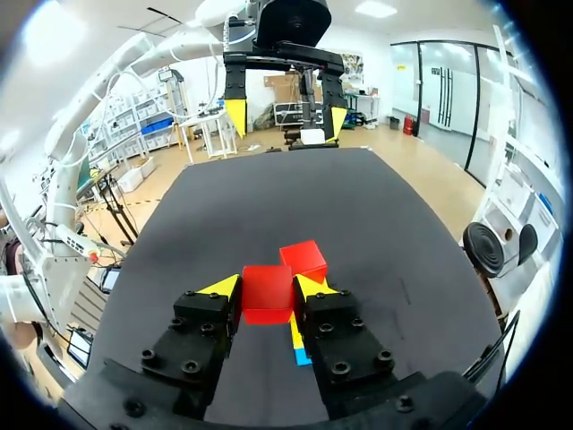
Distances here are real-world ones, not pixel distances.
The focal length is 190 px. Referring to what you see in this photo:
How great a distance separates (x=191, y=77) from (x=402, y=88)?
4.938m

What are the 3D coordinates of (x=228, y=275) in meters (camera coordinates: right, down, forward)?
(-0.068, 0.100, 0.266)

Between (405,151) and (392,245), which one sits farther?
(405,151)

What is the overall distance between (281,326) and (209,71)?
4579 millimetres

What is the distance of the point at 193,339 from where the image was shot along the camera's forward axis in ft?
0.182

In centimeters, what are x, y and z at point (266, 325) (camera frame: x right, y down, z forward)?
(-1.0, 14.3, 20.0)

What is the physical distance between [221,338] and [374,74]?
513.6cm

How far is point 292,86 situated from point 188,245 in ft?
12.896

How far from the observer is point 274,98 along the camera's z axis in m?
3.591

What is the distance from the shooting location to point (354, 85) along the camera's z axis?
3442 millimetres

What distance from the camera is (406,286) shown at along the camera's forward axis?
0.208m

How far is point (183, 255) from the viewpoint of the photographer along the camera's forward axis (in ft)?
0.991

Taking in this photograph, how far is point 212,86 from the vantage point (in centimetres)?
339.1

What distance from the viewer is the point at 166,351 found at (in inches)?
1.77

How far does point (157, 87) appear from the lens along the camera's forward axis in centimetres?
304.0

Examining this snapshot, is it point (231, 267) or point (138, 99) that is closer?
point (231, 267)

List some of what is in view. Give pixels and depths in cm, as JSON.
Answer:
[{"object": "red cube", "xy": [267, 292], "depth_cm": 9.4}]

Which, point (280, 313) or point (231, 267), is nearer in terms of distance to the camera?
point (280, 313)
